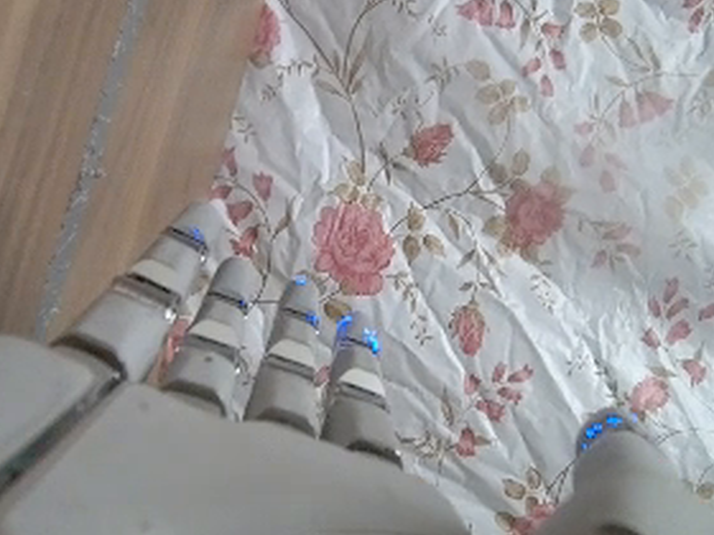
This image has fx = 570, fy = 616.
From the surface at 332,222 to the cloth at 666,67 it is 35 cm.
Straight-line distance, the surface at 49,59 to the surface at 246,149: 32 cm.
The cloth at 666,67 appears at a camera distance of 56 cm.
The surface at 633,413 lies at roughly 54 cm from the camera.
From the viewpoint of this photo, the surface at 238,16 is 45 cm away.
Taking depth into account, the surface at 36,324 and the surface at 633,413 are 51 cm apart.
